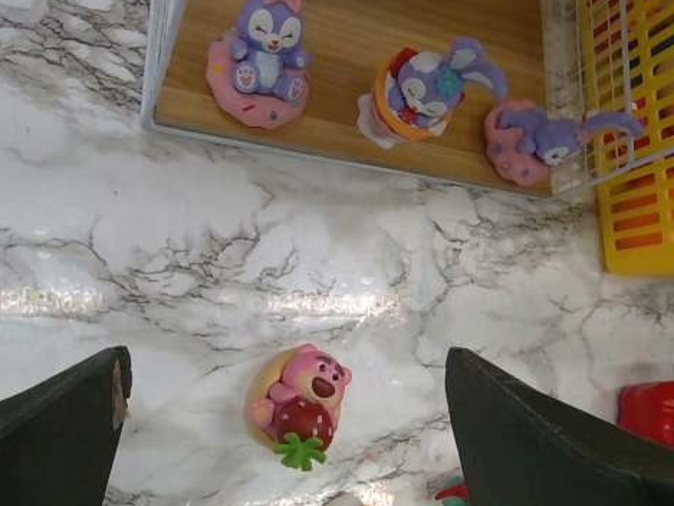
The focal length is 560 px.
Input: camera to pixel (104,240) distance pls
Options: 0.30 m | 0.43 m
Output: 0.30 m
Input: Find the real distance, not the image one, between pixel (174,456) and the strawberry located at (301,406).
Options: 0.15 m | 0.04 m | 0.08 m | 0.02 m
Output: 0.08 m
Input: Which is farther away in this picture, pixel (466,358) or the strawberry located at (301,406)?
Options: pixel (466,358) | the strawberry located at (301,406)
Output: the strawberry located at (301,406)
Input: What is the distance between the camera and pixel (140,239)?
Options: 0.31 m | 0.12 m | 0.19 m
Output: 0.31 m
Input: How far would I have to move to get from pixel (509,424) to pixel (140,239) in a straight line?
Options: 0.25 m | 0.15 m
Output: 0.25 m
